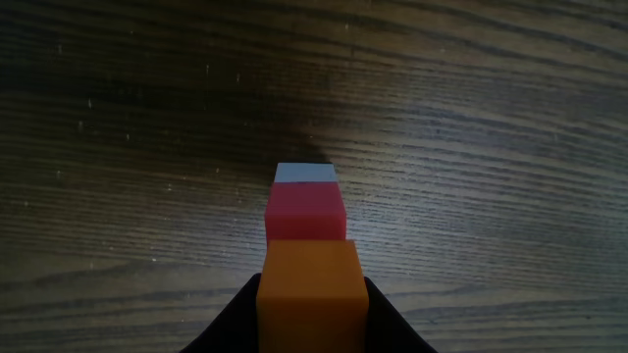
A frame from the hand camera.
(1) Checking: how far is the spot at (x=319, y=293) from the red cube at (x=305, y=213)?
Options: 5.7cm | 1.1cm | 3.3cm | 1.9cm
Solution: 3.3cm
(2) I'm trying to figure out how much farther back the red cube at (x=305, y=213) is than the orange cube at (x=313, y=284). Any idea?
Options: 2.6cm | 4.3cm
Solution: 2.6cm
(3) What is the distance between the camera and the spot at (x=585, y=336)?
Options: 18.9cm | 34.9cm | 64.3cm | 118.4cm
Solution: 18.9cm
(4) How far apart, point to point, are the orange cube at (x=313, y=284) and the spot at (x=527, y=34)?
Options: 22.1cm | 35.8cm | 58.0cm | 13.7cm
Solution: 13.7cm
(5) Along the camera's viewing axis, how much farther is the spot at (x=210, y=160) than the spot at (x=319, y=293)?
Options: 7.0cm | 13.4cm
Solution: 7.0cm
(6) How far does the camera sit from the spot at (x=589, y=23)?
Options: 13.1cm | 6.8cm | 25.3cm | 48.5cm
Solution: 13.1cm
